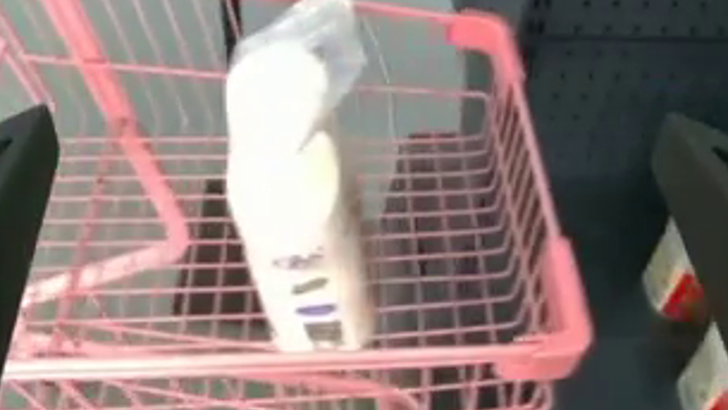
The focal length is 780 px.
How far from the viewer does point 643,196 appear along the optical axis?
764 millimetres

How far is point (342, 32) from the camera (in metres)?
0.457

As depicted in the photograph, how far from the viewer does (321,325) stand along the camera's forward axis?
502 millimetres

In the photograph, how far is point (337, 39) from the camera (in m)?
0.456

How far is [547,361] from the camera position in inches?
16.26

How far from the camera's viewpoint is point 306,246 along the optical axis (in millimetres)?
440

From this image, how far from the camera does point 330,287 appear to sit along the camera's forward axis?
0.476m

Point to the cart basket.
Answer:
(497, 208)

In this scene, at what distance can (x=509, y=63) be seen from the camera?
1.820ft
